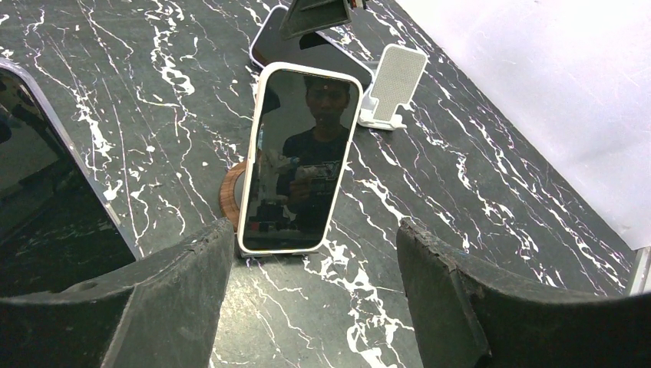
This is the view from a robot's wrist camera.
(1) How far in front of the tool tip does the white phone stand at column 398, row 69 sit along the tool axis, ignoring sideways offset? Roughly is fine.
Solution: 11 inches forward.
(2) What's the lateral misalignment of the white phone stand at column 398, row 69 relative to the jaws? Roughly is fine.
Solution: 4 inches to the right or so.
